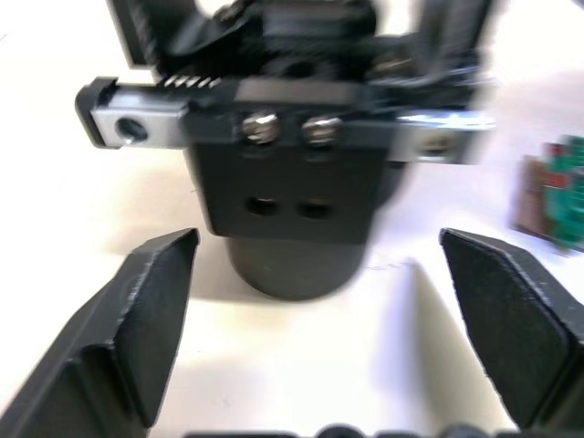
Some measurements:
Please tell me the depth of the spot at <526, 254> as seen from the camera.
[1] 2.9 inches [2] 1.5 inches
[1]
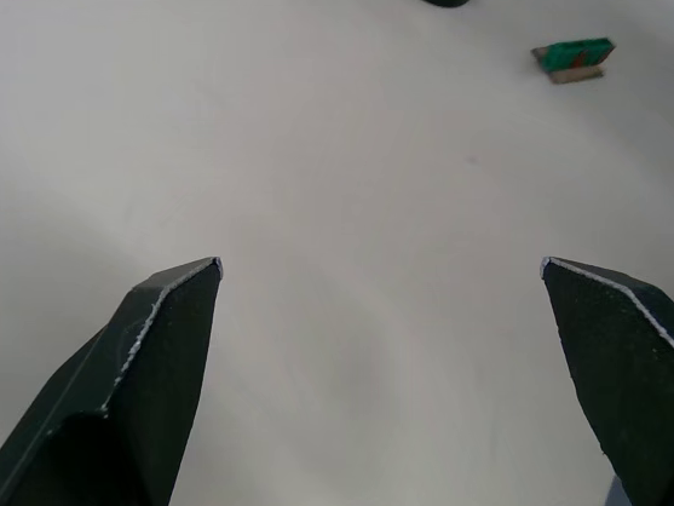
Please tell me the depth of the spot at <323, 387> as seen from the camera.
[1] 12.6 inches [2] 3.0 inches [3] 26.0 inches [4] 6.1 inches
[4]
